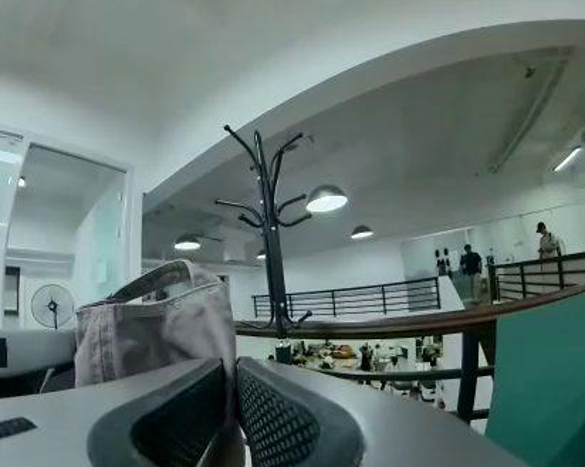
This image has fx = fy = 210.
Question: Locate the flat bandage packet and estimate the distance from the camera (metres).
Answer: Not visible.

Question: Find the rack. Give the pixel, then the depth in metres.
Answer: [267, 223], 0.7 meters

